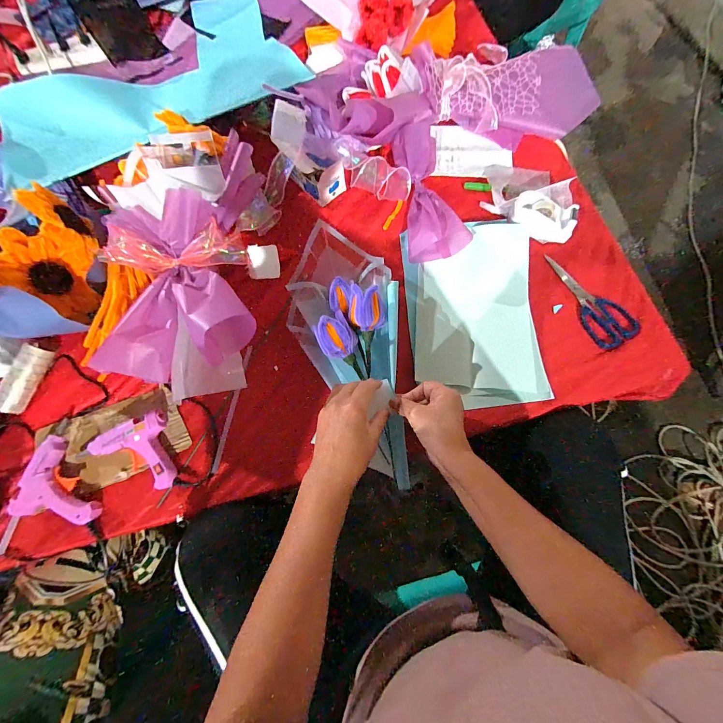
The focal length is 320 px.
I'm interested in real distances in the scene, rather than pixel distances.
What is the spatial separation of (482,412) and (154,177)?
0.58 meters

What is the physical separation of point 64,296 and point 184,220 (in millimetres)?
216

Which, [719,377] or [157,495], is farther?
[719,377]

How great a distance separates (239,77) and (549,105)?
1.971 ft

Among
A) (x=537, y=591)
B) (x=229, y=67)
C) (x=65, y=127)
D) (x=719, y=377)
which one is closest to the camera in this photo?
(x=537, y=591)

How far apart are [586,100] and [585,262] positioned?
31.1 centimetres

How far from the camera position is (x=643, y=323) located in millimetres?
500

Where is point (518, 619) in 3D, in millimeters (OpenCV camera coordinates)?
(177, 291, 359)

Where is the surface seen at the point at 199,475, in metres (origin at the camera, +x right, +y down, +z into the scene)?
(-0.226, 0.159, 0.444)

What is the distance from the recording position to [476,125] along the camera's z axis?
594mm

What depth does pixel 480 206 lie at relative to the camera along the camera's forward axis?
0.57m

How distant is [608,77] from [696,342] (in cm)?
126.9

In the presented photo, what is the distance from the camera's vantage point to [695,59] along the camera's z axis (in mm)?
1484

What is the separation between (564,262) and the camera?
1.805 ft

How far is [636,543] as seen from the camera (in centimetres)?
85.8

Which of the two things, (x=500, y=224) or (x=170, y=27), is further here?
(x=170, y=27)

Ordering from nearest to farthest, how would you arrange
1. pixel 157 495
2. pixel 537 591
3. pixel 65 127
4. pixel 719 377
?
pixel 537 591 → pixel 157 495 → pixel 65 127 → pixel 719 377

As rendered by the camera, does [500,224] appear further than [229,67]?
No

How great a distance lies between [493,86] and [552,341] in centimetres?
45.4

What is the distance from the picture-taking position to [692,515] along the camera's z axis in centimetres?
86.2

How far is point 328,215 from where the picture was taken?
56.3 centimetres

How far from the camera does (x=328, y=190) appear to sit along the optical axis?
55.3cm

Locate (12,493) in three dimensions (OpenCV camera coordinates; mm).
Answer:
(-466, 176, 425)
